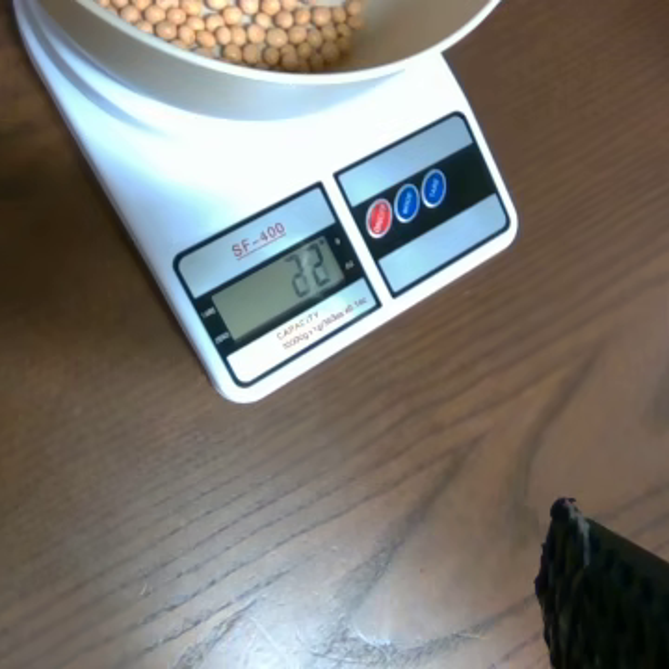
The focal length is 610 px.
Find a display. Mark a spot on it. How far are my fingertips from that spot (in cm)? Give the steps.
Where the fingertips would meet: at (255, 549), depth ≈ 9.5 cm
Display: at (287, 285), depth ≈ 22.9 cm
Forward = object depth - fingertip depth = 22.9 - 9.5 = 13.4 cm
Right of the fingertips ≈ 1.1 cm
Down from the fingertips ≈ -5.3 cm
Total distance = sqrt(forward^2 + right^2 + down^2) = sqrt(13.4^2 + 1.1^2 + (-5.3)^2) = 14.5 cm
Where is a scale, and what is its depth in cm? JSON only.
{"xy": [307, 220], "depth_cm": 23.2}
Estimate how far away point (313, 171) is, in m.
0.23
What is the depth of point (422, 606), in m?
0.25
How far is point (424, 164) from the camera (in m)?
0.25
